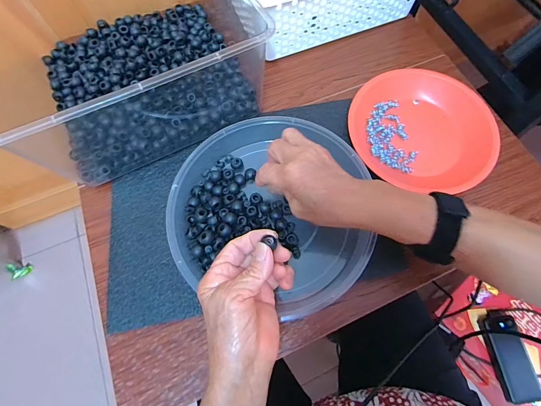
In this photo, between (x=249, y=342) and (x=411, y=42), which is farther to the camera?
(x=411, y=42)

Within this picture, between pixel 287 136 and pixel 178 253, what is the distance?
6.77 inches

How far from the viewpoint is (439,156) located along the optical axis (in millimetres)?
423

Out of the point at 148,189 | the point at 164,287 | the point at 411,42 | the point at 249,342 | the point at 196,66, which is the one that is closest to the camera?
the point at 249,342

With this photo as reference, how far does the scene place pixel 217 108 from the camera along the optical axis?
0.42 meters

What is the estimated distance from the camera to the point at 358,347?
0.50 meters

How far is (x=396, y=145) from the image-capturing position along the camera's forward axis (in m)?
0.42

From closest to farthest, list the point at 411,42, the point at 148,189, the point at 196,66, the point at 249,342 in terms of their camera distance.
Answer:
the point at 249,342
the point at 196,66
the point at 148,189
the point at 411,42

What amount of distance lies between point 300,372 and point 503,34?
1.28 metres

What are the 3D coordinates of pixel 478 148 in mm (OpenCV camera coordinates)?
(279, -74, 404)

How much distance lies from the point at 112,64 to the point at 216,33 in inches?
6.20

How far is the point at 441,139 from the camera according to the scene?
432 millimetres

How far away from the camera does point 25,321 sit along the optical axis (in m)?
1.00

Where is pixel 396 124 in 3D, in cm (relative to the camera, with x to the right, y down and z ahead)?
(18.1, -11.3, 43.6)

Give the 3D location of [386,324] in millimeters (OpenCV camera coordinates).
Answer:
(181, 185, 497)

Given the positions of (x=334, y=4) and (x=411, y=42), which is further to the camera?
(x=411, y=42)

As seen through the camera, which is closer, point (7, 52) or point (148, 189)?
point (148, 189)

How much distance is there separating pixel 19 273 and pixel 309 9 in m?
1.01

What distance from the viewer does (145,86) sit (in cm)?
29.7

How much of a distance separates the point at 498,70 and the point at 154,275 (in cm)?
61.3

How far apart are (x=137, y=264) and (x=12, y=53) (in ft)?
1.35

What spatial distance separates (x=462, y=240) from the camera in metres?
0.27

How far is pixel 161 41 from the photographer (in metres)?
0.47
